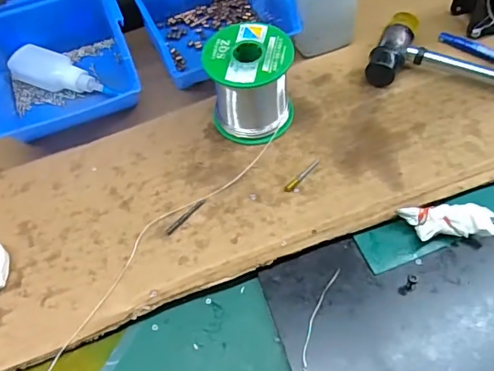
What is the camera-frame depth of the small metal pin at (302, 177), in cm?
37.3
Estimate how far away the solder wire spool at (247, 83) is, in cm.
38.4
